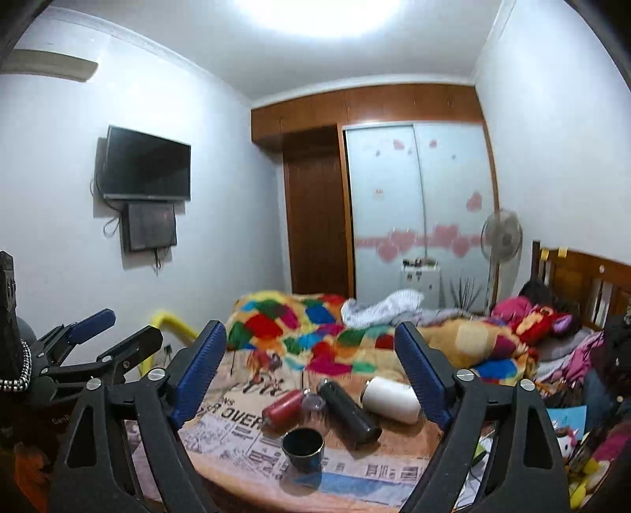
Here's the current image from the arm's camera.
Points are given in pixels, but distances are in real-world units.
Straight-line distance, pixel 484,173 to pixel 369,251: 144 cm.
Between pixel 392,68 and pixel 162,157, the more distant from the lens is pixel 392,68.
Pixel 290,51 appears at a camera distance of 151 cm.
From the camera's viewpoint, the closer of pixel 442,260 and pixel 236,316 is pixel 236,316.
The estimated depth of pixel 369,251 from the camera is 233 cm.
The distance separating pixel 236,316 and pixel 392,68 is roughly 251 cm.
